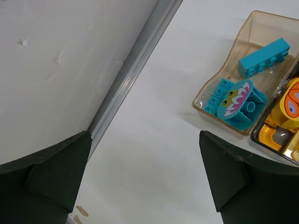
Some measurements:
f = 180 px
[request] Is the target, the metal rail seen at x=135, y=70, left or right of where the fingers are?
[reply] Left
[request] How far forward must the end effector still travel before its fingertips draw even with the metal rail seen at x=135, y=70? Measure in centimeters.
[reply] 24.3cm
